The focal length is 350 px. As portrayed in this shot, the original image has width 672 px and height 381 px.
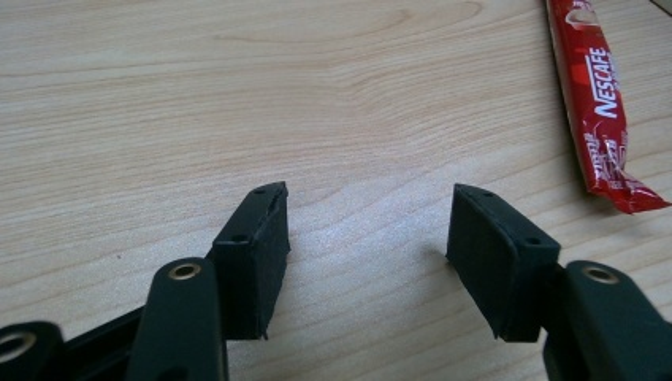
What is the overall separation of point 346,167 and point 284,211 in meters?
0.042

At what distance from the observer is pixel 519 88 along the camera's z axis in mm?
153

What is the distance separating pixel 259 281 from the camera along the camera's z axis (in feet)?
0.227

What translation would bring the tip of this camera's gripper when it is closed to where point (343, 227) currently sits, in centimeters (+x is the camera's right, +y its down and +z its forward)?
(-0.7, 0.5, 0.1)

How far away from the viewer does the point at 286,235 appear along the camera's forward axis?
101mm

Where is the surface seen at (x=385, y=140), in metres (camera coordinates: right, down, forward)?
(0.019, -0.020, 0.134)

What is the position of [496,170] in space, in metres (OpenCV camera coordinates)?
(0.060, -0.008, 0.129)

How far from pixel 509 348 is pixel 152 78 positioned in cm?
16.4

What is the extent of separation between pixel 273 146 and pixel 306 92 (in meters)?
0.031

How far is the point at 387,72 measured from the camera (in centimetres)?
15.4

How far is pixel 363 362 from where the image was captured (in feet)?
0.308

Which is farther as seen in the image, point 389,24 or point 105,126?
point 389,24

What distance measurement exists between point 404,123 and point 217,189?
0.076m

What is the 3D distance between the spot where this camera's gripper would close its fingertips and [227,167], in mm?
52

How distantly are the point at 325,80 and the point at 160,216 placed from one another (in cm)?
8.6

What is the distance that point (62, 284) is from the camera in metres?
0.101

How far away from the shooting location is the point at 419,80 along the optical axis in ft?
0.499

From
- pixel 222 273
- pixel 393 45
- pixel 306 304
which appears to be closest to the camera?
pixel 222 273

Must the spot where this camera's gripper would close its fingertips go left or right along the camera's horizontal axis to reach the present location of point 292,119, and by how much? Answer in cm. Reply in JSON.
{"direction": "left", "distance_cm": 2.7}

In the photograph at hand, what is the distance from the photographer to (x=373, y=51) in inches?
6.33

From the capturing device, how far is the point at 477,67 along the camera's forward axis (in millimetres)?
159

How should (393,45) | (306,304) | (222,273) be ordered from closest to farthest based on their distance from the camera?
1. (222,273)
2. (306,304)
3. (393,45)

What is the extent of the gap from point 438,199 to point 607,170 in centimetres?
5.8

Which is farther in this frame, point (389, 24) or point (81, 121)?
point (389, 24)

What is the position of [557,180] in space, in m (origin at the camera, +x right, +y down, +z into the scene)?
(0.082, -0.004, 0.128)

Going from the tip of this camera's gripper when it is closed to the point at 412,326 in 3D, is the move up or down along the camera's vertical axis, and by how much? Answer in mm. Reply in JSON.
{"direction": "down", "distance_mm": 32}

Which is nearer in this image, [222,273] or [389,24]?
[222,273]
